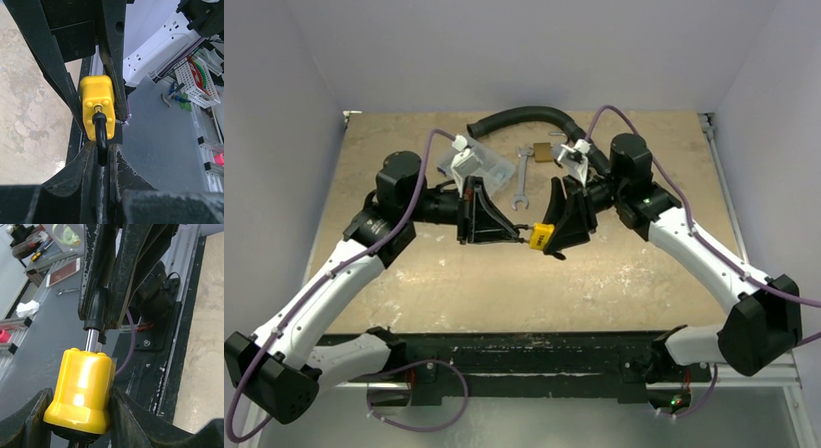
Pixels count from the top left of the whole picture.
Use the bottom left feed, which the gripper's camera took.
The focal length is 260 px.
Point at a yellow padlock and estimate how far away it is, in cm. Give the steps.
Location: (81, 386)
Opposite edges: (74, 429), (90, 352)
Apparent size = √((90 - 74)² + (429 - 352)²) = 79 px
Physical size ≈ 3.4 cm
Depth = focal length · physical size / apparent size = 260 · 3.4 / 79 = 11.2 cm
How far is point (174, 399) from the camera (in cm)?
44.6
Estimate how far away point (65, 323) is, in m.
0.768
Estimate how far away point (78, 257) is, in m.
0.998
